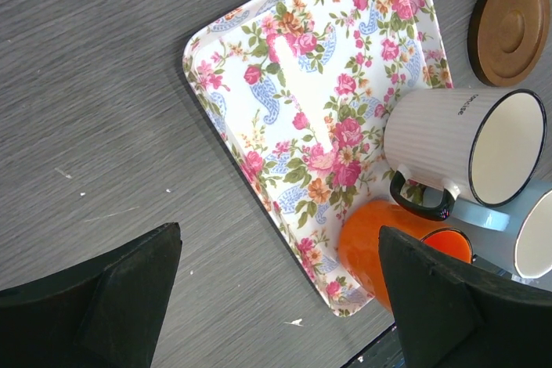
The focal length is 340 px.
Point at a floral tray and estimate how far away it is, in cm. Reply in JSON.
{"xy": [366, 45], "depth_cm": 28.2}
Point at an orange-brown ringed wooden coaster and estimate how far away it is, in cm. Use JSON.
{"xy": [509, 27], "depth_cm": 34.2}
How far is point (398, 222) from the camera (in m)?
0.28
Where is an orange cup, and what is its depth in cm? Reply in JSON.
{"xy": [380, 214], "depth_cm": 30.0}
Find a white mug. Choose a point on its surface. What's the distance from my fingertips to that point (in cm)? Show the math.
Where the fingertips would meet: pixel (278, 230), depth: about 14.9 cm
White mug: pixel (465, 133), depth: about 23.4 cm
Ahead = object depth - fingertip depth = 23.4 - 14.9 = 8.5 cm
Right of the fingertips: about 12.9 cm
Down from the fingertips: about -5.7 cm
Distance = sqrt(ahead^2 + right^2 + down^2) = sqrt(8.5^2 + 12.9^2 + (-5.7)^2) = 16.5 cm
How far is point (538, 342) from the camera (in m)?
0.06
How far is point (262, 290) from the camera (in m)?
0.31
